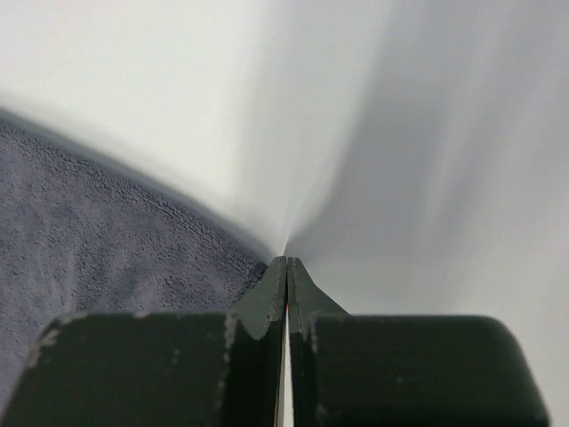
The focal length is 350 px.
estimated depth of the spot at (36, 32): 16.6 cm
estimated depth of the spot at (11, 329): 21.2 cm
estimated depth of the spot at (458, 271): 13.5 cm
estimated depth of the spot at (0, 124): 17.9 cm
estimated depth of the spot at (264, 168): 14.8 cm
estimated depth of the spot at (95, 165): 16.9 cm
